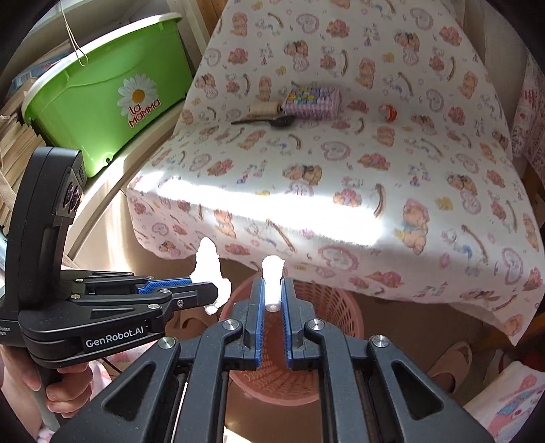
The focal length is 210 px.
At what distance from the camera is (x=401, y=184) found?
0.16m

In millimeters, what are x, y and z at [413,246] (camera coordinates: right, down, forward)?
(99, 12, 124)

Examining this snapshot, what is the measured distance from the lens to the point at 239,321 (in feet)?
0.27

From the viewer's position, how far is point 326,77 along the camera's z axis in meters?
0.24

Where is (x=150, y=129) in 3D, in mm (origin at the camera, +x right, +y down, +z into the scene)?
(-279, -229, 381)

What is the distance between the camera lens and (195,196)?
211 millimetres

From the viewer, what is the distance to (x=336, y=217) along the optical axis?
15.4cm

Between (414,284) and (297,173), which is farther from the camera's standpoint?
(297,173)

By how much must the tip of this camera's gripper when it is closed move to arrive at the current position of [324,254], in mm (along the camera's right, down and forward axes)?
(40, -17, 32)

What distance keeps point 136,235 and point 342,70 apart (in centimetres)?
46.8

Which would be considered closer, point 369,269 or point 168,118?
point 369,269

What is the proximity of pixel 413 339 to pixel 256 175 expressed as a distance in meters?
0.53

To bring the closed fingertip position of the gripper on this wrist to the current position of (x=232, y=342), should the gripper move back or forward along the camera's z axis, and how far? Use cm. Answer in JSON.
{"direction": "back", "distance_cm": 5.6}

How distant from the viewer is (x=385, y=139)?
0.20 m

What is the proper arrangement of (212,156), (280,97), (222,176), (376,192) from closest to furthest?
(376,192)
(222,176)
(212,156)
(280,97)

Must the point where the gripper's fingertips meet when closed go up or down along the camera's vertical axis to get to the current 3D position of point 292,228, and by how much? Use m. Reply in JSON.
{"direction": "up", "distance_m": 0.037}

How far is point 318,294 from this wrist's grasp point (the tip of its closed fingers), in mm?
310

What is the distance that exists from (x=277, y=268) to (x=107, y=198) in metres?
0.38

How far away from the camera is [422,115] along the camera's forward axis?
212mm

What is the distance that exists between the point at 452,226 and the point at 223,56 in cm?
37.9

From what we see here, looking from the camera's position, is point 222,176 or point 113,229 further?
point 113,229

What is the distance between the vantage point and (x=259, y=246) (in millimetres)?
208

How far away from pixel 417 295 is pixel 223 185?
215mm

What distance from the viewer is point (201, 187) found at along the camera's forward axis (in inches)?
8.54

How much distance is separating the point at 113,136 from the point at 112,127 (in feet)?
0.07

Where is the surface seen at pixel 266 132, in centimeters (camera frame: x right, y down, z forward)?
(-0.8, -13.0, 25.8)

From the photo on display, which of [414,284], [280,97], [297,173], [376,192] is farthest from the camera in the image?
[280,97]
